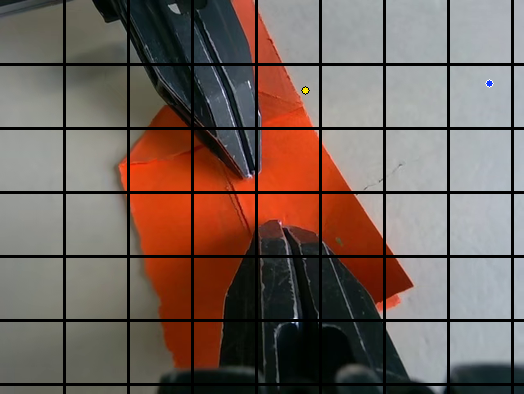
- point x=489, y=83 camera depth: 13 cm
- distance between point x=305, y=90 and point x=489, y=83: 8 cm
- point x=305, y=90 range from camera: 13 cm
